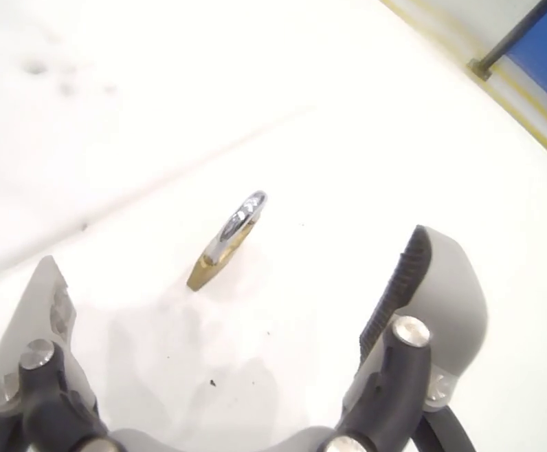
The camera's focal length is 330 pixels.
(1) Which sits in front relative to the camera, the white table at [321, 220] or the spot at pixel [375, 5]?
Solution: the white table at [321, 220]
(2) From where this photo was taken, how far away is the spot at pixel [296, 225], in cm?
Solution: 22.0 centimetres
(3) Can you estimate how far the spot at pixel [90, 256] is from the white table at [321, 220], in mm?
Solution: 146 millimetres
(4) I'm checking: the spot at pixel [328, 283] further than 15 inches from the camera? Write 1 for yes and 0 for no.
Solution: 0
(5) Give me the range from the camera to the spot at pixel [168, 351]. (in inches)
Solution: 6.2 inches
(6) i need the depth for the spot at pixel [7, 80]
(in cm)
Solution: 18.8 centimetres
